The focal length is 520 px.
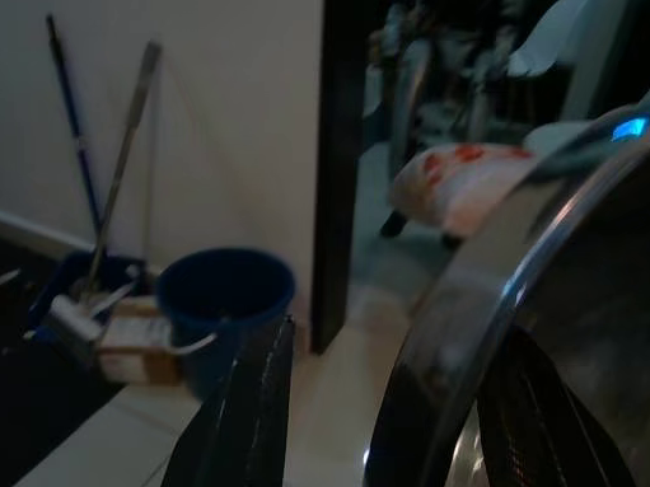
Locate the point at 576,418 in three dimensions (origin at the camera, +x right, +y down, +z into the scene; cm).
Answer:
(3.6, 2.5, 7.3)

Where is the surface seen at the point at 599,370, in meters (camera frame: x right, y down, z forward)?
(0.073, 0.034, 0.134)

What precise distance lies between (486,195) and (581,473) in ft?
2.89

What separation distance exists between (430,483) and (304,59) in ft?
3.14

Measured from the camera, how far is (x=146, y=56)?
1.09 meters

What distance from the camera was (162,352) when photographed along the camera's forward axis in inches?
44.40

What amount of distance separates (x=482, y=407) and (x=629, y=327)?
72mm

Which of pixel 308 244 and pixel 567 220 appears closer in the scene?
pixel 567 220

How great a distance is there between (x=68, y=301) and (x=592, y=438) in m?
1.42

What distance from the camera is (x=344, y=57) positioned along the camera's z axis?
0.97m

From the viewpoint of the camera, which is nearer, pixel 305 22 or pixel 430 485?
pixel 430 485

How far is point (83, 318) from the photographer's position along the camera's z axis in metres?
1.26

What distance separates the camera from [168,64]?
1.08m

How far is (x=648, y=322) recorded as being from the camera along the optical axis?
0.13 metres

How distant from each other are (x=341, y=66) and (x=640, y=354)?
915 mm

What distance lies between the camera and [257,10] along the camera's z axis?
954mm

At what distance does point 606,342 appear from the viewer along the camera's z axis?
13.2cm

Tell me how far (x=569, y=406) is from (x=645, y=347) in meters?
0.08

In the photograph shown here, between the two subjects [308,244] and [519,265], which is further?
[308,244]

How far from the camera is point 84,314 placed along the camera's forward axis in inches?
50.24

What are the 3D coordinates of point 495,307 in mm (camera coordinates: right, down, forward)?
(26, 10, 80)
